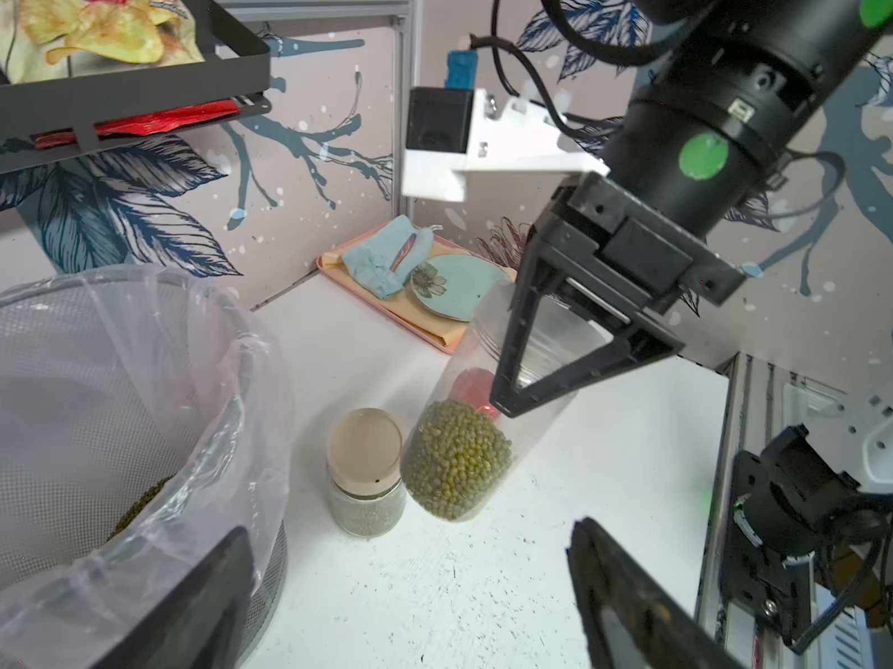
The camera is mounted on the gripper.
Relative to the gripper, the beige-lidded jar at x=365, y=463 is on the left.
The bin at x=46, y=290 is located 32.7 cm from the end effector's fingertips.
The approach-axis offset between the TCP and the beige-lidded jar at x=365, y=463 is 19.8 cm.
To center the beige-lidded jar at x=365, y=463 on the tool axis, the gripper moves 3.7 cm left and 17.8 cm down.
